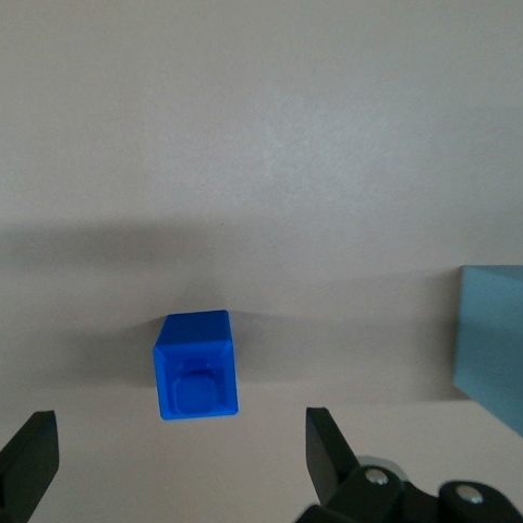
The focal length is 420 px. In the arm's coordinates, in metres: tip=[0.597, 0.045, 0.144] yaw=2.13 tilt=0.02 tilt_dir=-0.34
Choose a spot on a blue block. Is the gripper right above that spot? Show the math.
Blue block: at (506, 340)
Where the gripper would land: (203, 305)
Gap right in the image ≈ 0.184 m
Gap up in the image ≈ -0.011 m
Image right, in the arm's axes = (cos(yaw), sin(yaw)) = (cos(2.13), sin(2.13)) = (-0.531, 0.848)
Image up, in the arm's axes = (-sin(yaw), cos(yaw)) = (-0.848, -0.531)
Move = gap right × image right + gap up × image up = 0.184 × (-0.531, 0.848) + (-0.011) × (-0.848, -0.531) = (-0.088, 0.162) m
Goal = tip + move = (0.597, 0.045) + (-0.088, 0.162) = (0.509, 0.207) m
Length of the move = √((-0.088)² + 0.162²) = 0.184 m
Lined up (within 0.02 m)? 0.184 ≥ 0.02, so no
